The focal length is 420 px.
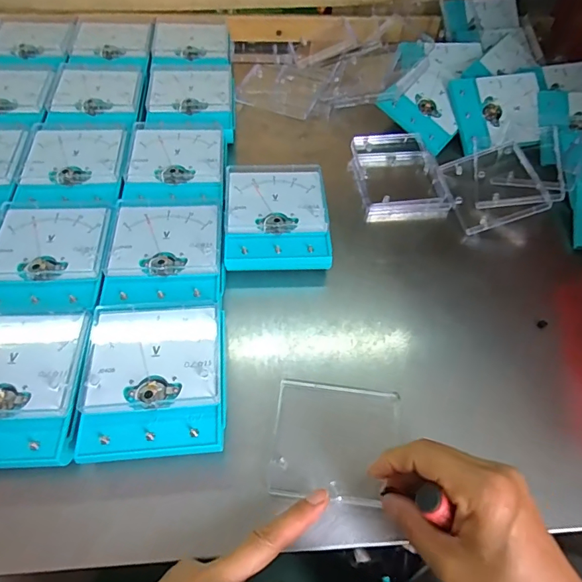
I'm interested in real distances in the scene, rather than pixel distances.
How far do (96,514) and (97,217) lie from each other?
0.250 metres

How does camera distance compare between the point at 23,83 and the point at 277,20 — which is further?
the point at 277,20

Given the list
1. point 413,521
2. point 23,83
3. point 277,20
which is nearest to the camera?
point 413,521

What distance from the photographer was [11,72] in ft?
1.664

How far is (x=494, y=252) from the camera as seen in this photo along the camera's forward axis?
44.8cm

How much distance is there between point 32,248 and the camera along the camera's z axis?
372mm

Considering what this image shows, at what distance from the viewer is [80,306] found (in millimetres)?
348

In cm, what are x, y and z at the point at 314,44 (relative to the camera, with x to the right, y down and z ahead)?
(3.4, -35.7, 61.2)

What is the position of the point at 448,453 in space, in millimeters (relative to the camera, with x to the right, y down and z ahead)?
(89, 91, 238)

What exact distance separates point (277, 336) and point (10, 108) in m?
0.401

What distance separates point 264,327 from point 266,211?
113mm

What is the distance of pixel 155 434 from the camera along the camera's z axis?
0.976 ft

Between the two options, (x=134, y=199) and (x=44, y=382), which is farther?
(x=134, y=199)

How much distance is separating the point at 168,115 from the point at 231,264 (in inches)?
8.66

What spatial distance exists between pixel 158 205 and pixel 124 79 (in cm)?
21.1

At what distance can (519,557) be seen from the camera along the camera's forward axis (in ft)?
0.677

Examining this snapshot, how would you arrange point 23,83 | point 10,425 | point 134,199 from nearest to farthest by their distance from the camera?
point 10,425 < point 134,199 < point 23,83

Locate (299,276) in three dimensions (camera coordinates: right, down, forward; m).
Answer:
(0.008, -0.014, 0.411)

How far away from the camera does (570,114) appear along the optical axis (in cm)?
50.7

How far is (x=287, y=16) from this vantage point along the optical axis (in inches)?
23.85

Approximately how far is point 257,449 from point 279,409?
3.4cm

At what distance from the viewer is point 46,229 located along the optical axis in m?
0.386
